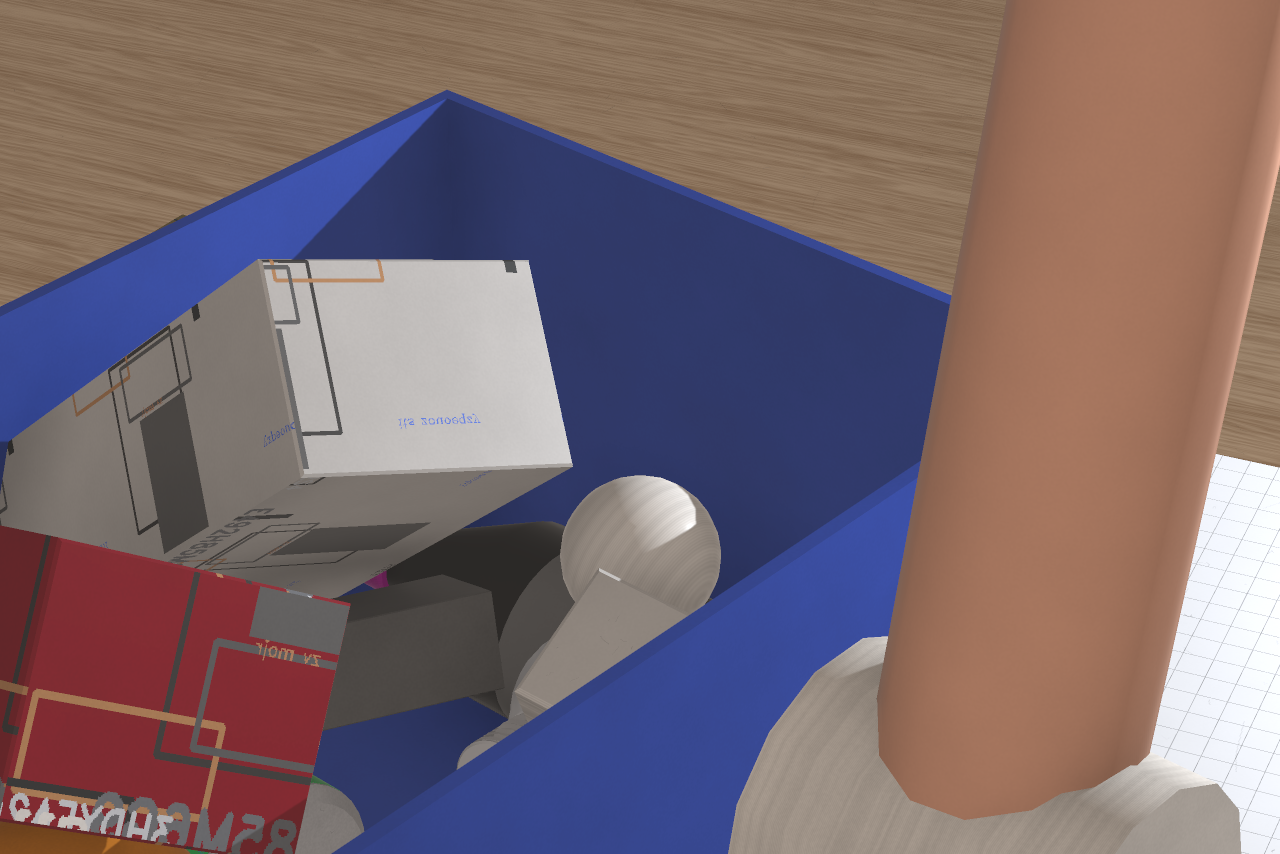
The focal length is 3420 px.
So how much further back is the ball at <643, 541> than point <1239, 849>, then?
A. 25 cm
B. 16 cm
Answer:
B
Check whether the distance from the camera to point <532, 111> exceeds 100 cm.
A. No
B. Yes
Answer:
B
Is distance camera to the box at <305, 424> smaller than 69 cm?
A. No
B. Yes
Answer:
A
